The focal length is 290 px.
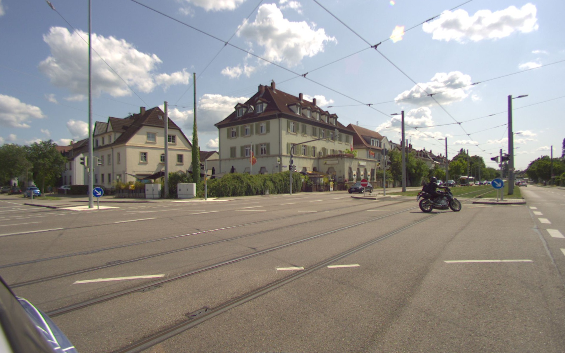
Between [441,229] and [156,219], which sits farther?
[156,219]

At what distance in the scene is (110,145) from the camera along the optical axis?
45.1 metres

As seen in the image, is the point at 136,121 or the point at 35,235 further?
the point at 136,121

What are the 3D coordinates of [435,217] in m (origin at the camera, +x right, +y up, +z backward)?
(5.34, -1.39, -9.93)

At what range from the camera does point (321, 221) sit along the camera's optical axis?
30.7ft

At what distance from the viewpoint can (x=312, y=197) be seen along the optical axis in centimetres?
2108

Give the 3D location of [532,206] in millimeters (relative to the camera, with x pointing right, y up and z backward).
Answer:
(11575, -1356, -13374)

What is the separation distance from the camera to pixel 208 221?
9938 millimetres

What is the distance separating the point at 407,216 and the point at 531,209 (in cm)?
591

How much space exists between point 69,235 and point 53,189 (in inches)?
2386

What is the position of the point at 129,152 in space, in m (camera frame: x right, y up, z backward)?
(-21.27, 3.15, -42.13)

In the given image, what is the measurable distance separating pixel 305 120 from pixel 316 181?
32.0 feet

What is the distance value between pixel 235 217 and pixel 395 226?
17.8 ft

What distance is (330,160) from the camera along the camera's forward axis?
44913 millimetres

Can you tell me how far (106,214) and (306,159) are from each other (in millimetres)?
33318

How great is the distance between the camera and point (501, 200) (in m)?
16.6

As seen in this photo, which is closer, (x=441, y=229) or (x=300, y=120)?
(x=441, y=229)

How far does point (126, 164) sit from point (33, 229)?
36652mm

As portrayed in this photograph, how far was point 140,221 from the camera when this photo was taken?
9837mm

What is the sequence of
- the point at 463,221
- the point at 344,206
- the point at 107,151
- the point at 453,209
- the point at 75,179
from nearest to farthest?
the point at 463,221 → the point at 453,209 → the point at 344,206 → the point at 107,151 → the point at 75,179

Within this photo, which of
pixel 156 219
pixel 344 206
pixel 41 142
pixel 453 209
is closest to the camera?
pixel 156 219

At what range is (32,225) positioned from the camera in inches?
368

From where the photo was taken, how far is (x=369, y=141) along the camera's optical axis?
211 ft
